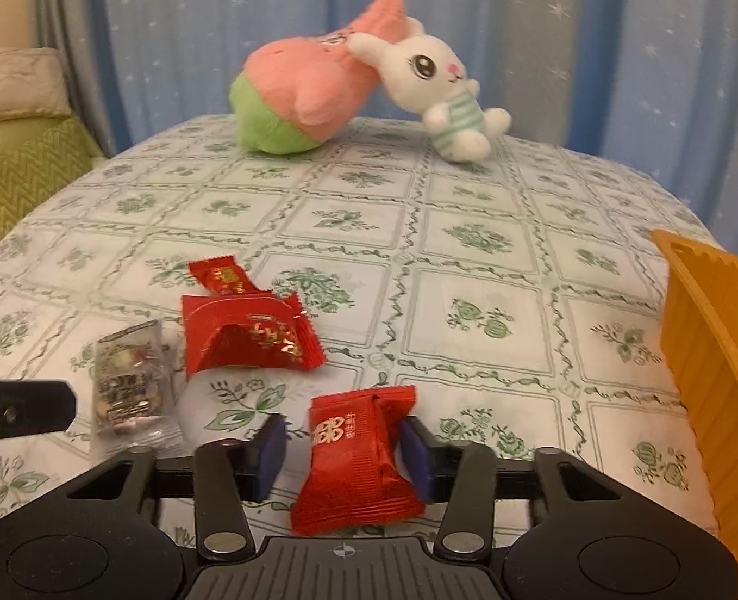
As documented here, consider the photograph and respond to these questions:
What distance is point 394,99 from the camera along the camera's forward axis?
1.278ft

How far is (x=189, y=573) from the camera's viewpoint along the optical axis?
46 millimetres

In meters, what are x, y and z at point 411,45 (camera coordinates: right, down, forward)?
(0.049, -0.269, 0.370)

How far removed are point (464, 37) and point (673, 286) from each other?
60.4 centimetres

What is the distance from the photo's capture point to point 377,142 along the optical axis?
1.542ft

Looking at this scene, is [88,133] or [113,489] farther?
[88,133]

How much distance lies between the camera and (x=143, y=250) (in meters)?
0.27

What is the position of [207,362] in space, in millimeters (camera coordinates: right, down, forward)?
(-69, 26, 164)

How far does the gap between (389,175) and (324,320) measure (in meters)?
0.21

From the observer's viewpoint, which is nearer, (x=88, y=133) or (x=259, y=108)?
(x=259, y=108)

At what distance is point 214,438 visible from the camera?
0.515ft

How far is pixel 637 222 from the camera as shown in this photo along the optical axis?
359mm

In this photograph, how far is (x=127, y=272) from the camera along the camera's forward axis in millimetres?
247

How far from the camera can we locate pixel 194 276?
0.22 metres

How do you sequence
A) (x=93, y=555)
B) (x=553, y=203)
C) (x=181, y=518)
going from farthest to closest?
(x=553, y=203) > (x=181, y=518) > (x=93, y=555)

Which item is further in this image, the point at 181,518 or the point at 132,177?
the point at 132,177

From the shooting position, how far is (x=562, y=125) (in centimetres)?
54.5

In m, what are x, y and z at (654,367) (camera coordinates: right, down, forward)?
(0.172, 0.037, 0.199)

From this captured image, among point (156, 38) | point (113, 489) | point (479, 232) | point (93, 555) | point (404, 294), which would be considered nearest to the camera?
point (93, 555)

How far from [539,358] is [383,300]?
9.4 cm

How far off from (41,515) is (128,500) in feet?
0.06

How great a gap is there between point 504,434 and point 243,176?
0.33 meters

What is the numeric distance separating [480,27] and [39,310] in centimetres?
73.5
